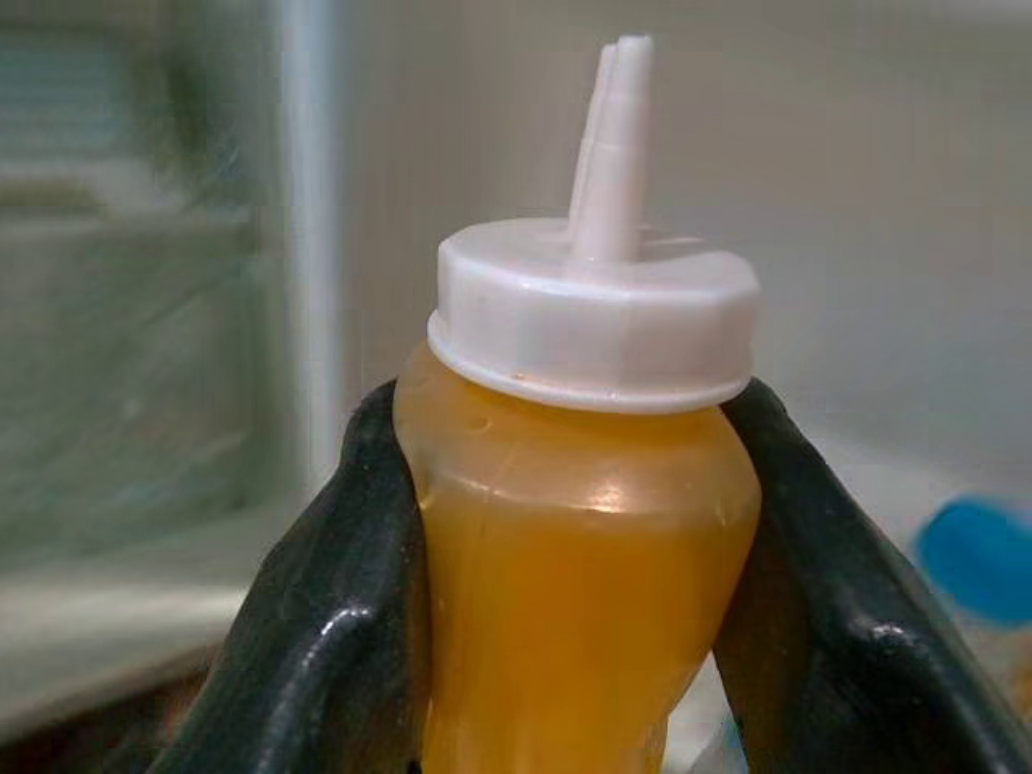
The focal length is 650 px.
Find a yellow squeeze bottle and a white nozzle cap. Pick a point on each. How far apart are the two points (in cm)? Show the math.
Yellow squeeze bottle: pixel (589, 491), depth ≈ 5.7 cm
White nozzle cap: pixel (592, 313), depth ≈ 5.6 cm
Gap in the image plane ≈ 1.6 cm
Depth gap = 5.7 - 5.6 = 0.1 cm
Distance = sqrt(gap in the image plane^2 + depth gap^2) = sqrt(1.6^2 + 0.1^2) = 1.6 cm
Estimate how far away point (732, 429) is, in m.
0.069
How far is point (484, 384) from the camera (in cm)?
6.1
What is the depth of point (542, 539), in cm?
5.8
